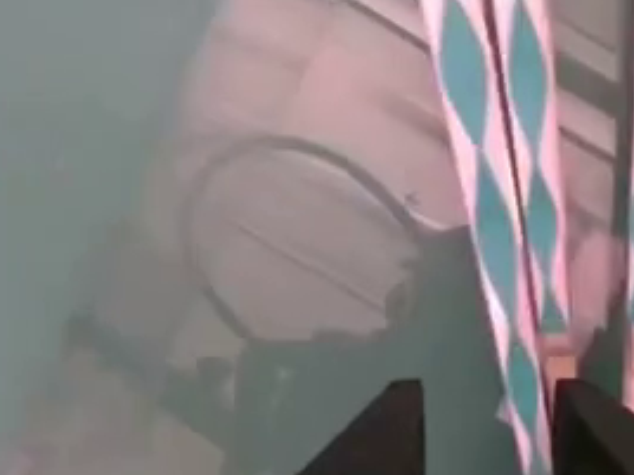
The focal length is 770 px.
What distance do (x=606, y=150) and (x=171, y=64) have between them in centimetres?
8.9

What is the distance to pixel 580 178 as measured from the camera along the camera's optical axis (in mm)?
142

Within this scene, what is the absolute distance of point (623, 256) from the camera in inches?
5.48

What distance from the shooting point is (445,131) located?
15.0cm

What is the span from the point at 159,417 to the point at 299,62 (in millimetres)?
77

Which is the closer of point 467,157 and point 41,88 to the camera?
point 467,157

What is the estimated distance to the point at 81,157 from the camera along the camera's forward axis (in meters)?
0.170

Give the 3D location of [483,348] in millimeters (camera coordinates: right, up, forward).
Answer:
(32, -21, 145)

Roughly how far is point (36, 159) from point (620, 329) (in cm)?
12.4

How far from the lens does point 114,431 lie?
6.43 inches

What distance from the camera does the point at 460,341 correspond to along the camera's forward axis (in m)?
0.147

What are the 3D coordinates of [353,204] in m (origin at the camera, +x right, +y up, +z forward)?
(0.008, 0.006, 0.154)

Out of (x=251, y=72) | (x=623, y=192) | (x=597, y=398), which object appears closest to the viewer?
(x=597, y=398)

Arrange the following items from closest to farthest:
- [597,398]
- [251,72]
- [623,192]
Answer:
[597,398]
[623,192]
[251,72]

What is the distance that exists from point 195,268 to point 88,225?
2.5 centimetres

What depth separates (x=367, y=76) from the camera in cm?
15.5

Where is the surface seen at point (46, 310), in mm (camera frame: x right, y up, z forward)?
(-56, -16, 169)

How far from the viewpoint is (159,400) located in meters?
0.161

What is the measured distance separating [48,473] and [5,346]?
0.028 m

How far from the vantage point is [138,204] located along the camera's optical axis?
166 mm

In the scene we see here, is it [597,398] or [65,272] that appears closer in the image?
[597,398]

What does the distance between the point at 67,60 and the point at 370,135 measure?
6.6cm

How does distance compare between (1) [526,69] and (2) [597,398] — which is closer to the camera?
(2) [597,398]
